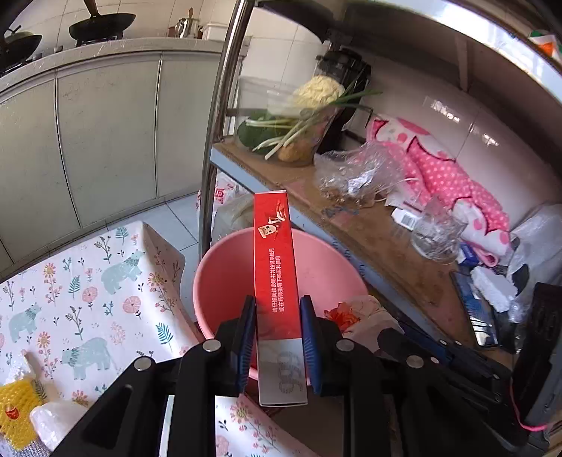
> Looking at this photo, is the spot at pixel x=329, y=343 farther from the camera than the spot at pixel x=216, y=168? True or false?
False.
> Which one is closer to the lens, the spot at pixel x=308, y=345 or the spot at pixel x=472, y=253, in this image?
The spot at pixel x=308, y=345.
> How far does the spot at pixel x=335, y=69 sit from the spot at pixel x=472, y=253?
530 mm.
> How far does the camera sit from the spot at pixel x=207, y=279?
264 mm.
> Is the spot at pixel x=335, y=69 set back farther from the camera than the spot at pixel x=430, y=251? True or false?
True.
